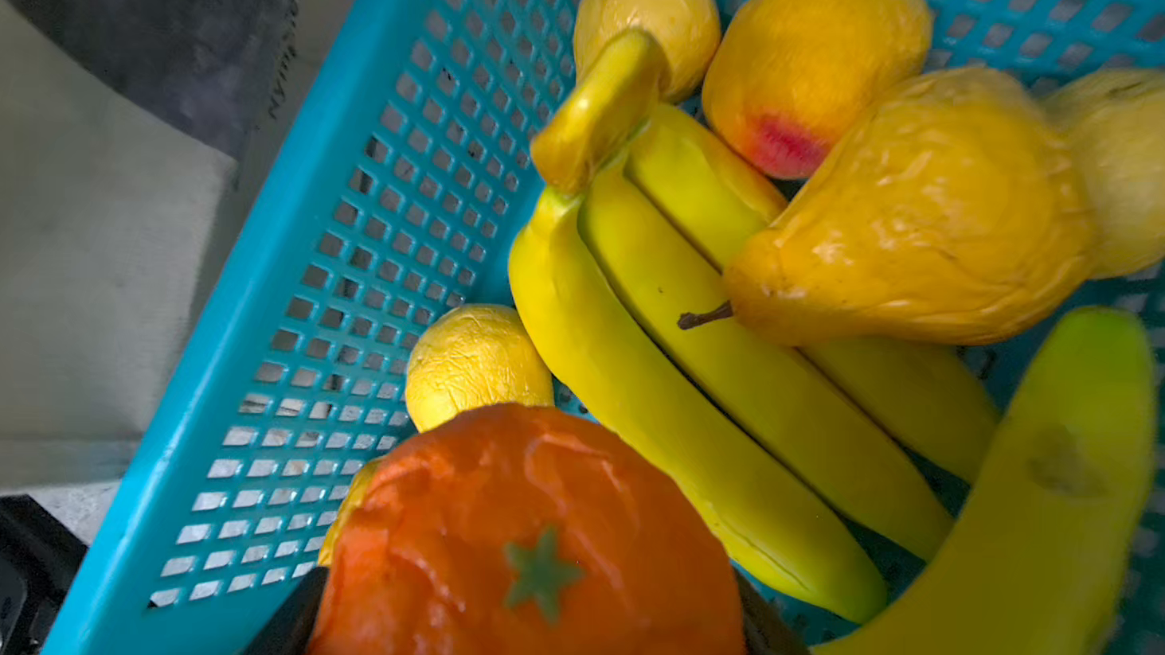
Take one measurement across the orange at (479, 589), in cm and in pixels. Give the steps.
True size ≈ 5.7 cm
Edges: (325, 589), (736, 589)
Size in the image = 736 - 325 = 411 px
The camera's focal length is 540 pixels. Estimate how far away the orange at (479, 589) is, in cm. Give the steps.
Depth = focal length × true size / size in the image = 540 × 5.7 / 411 = 7.5 cm
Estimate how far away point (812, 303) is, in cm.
14.5
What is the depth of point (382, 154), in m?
0.176
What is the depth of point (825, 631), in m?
0.179
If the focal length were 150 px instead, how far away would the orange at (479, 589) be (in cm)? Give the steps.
Depth = focal length × true size / size in the image = 150 × 5.7 / 411 = 2.1 cm
